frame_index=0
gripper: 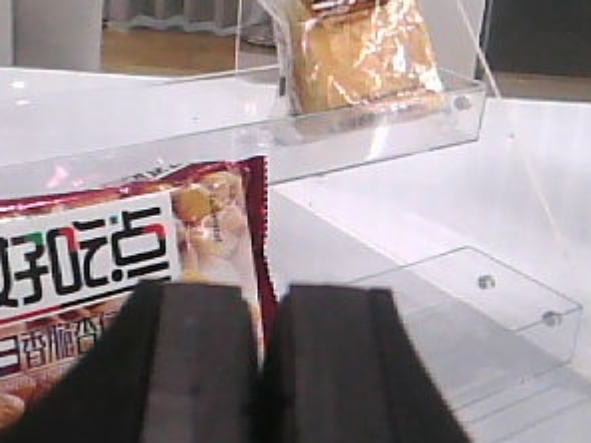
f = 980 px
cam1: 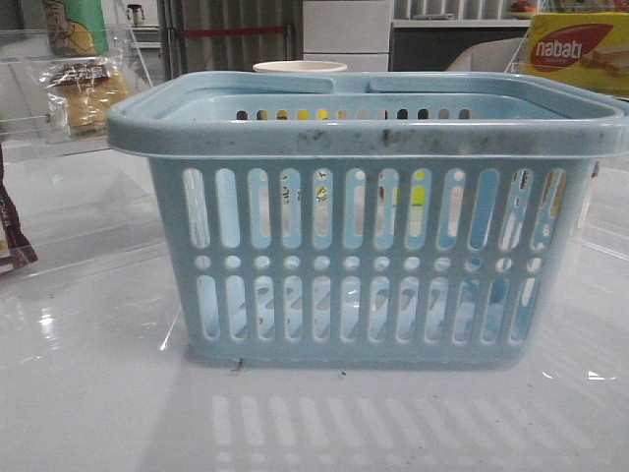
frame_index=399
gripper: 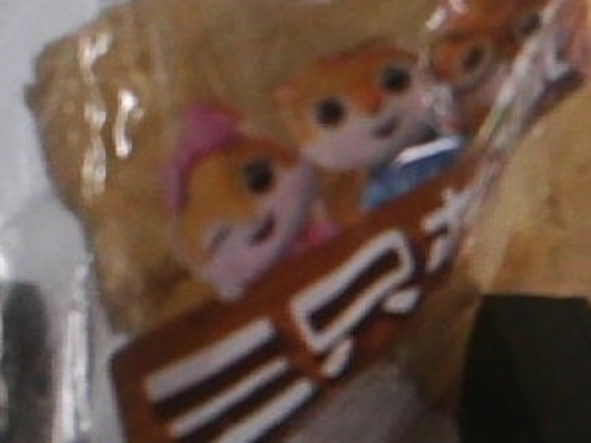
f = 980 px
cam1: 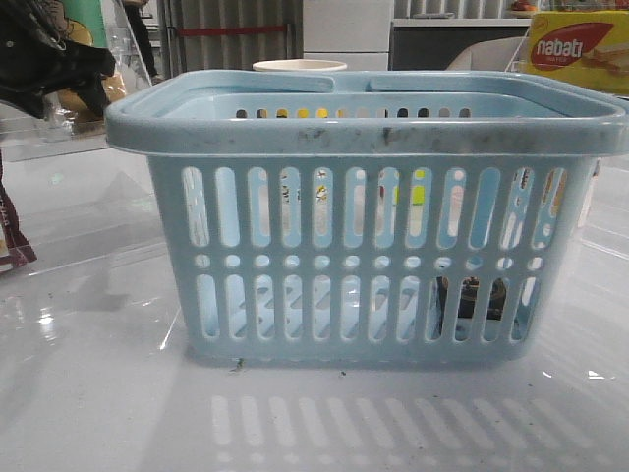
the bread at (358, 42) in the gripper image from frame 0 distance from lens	47.9cm
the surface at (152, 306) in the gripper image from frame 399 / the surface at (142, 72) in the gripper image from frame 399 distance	2.2cm
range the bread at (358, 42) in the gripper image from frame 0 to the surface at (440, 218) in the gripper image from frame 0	22.2cm
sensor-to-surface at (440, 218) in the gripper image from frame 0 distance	67.2cm
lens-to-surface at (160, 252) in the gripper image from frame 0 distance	36.5cm
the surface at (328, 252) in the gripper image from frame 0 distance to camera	61.3cm
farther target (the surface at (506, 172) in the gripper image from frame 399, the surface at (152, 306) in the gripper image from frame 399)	the surface at (506, 172) in the gripper image from frame 399
